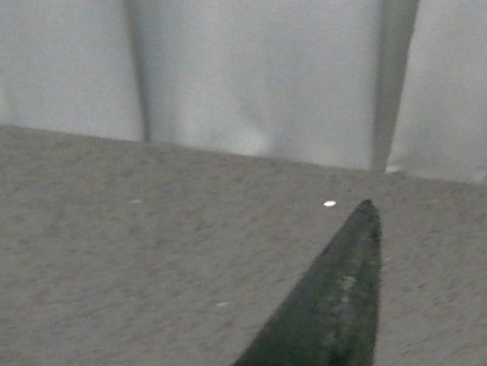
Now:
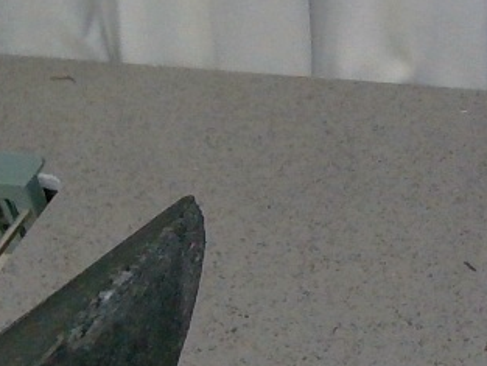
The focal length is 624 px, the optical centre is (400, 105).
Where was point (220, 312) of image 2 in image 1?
out of view
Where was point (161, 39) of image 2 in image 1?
out of view
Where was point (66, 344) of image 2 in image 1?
on the gripper
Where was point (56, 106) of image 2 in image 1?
out of view
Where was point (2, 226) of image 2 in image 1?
out of view
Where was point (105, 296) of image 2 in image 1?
on the gripper
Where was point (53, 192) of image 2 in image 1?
out of view
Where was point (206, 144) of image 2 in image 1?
out of view
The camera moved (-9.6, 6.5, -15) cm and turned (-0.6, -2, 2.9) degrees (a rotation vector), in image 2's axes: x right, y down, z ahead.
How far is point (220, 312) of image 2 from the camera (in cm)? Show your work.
In image 1: out of view, so can't triangulate
Depth ~ 40.5 cm
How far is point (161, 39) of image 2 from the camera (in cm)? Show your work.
In image 1: out of view, so can't triangulate
Depth ~ 64.4 cm
